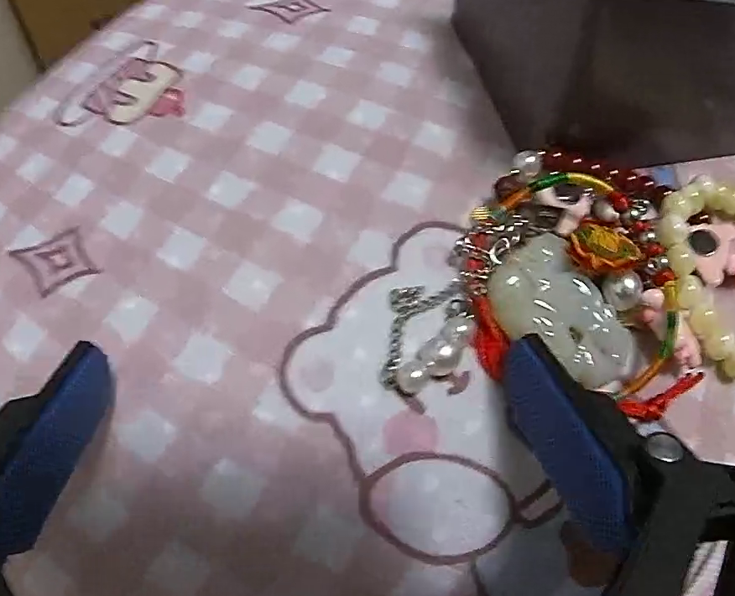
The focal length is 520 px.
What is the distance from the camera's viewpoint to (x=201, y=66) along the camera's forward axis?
178mm

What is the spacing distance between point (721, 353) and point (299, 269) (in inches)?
4.80

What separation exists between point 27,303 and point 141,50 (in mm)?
120

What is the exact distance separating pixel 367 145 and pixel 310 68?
0.045 m

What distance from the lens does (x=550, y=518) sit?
109 mm

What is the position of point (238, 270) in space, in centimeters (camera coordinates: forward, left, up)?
(13.8, 3.5, 0.7)

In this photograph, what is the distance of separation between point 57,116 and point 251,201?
0.094 meters

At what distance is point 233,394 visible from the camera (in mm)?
122

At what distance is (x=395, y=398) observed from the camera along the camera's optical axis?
12.3 cm

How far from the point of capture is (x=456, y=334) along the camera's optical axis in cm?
13.0

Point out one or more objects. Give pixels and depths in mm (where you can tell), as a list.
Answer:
- jade pendant (557,321): 124 mm
- cream bead bracelet (732,278)

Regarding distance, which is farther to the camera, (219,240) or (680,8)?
(219,240)

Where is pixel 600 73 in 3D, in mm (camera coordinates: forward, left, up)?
(119, -64, 56)

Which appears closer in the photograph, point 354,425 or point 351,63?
point 354,425

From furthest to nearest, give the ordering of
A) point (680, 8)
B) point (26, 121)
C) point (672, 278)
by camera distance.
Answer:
point (26, 121)
point (672, 278)
point (680, 8)

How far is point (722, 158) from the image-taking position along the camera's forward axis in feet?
0.536

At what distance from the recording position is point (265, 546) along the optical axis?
0.344 feet

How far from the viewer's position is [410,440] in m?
0.118
